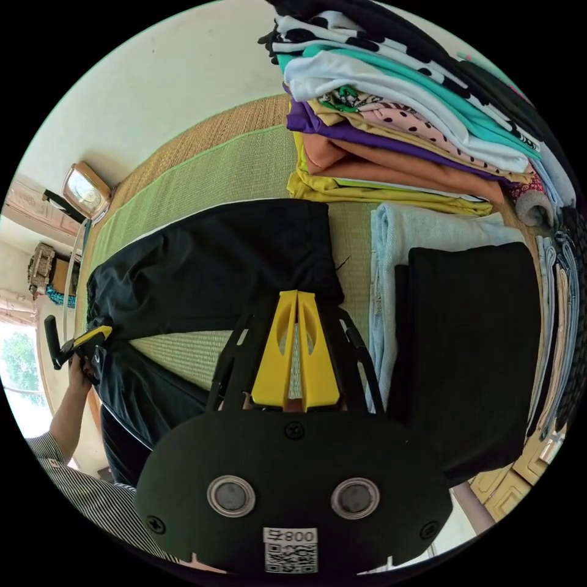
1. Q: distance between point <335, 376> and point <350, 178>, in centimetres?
~18.2cm.
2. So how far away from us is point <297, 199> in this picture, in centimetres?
~19.3cm.
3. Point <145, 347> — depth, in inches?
~9.6in.
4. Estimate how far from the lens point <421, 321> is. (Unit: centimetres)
~10.3cm.
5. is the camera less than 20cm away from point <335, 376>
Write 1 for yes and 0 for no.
1
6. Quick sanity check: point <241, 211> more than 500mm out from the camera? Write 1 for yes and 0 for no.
0
